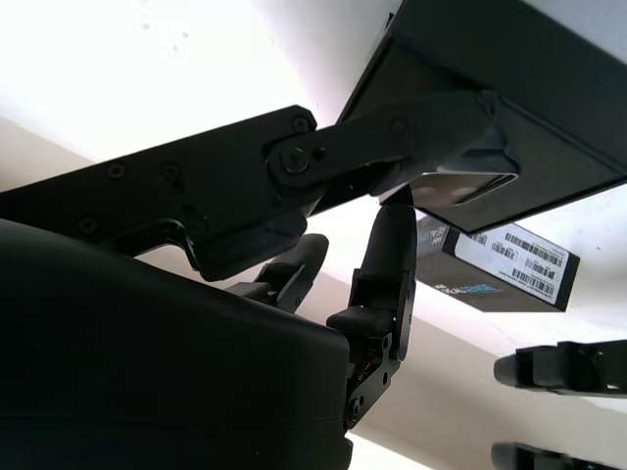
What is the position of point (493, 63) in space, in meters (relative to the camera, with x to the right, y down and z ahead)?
(0.049, -0.049, 0.108)

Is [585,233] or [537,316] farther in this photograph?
[537,316]

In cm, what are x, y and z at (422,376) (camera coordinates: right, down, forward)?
(20.1, 28.0, 76.3)

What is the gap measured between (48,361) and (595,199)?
0.223 metres

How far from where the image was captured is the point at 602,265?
246 mm

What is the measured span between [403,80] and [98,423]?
110 mm

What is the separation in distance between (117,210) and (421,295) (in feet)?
1.675

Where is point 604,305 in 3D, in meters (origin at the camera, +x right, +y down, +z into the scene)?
(0.224, 0.056, 0.302)

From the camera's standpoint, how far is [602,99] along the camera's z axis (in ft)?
0.379

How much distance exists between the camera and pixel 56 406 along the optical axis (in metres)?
0.048

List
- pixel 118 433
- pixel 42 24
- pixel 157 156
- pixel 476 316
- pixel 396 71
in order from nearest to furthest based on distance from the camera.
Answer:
pixel 118 433 < pixel 157 156 < pixel 396 71 < pixel 42 24 < pixel 476 316

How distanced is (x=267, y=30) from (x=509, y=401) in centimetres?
84.8

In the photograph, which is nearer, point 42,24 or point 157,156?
point 157,156

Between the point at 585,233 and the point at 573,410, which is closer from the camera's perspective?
the point at 585,233

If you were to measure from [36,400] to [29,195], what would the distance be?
37 mm

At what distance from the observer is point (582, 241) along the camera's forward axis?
22.9 centimetres

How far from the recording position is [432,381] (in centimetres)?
76.5

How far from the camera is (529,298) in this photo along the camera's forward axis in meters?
0.245

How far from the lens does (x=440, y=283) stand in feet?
0.989

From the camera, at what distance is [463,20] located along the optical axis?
110 millimetres

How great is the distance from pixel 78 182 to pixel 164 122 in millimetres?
306

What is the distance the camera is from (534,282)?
24.1cm

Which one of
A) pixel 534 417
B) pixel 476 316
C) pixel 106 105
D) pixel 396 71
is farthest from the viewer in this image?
pixel 534 417
